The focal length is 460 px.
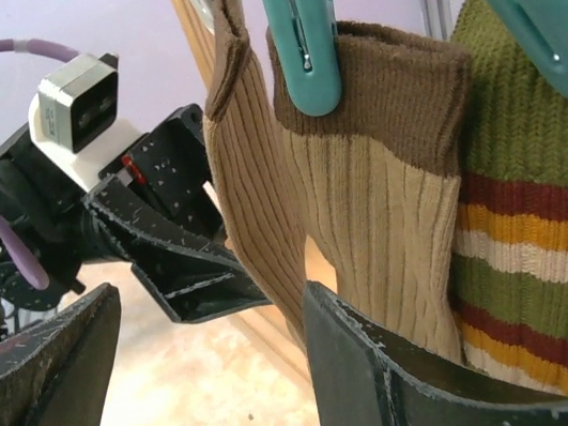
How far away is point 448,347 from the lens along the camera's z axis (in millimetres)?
157

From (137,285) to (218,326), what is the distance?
160 mm

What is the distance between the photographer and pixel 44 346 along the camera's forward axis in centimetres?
8.3

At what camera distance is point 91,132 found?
0.853 feet

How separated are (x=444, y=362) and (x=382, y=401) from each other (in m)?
0.02

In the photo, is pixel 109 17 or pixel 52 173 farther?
pixel 109 17

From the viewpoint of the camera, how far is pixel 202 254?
24.1 cm

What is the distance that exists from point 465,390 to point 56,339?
0.244 ft

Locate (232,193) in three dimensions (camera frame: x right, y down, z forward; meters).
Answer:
(-0.018, -0.007, 0.153)

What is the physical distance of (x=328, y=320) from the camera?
0.382 ft

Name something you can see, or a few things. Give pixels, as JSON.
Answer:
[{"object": "brown cuff", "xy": [403, 96]}]

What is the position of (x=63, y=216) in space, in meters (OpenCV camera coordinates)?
(-0.155, 0.002, 0.309)

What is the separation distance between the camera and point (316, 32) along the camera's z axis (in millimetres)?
118

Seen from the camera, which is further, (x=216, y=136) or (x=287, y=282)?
(x=287, y=282)

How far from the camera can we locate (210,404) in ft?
1.36

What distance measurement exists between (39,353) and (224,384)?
1.219ft

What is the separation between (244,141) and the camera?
6.03 inches

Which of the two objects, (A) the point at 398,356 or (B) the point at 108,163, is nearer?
(A) the point at 398,356
